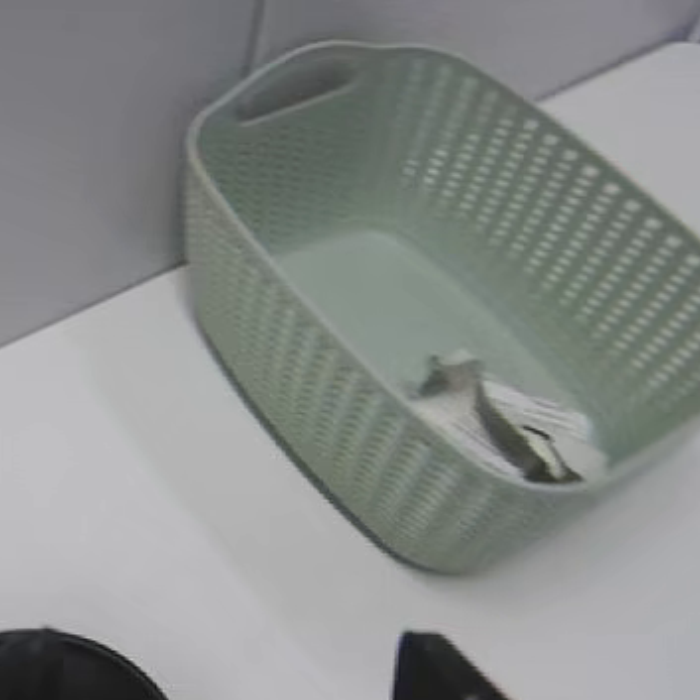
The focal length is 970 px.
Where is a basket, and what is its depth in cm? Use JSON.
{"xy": [393, 217], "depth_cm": 46.4}
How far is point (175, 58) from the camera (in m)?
0.346
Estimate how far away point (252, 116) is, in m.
0.389
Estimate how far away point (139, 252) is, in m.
0.416
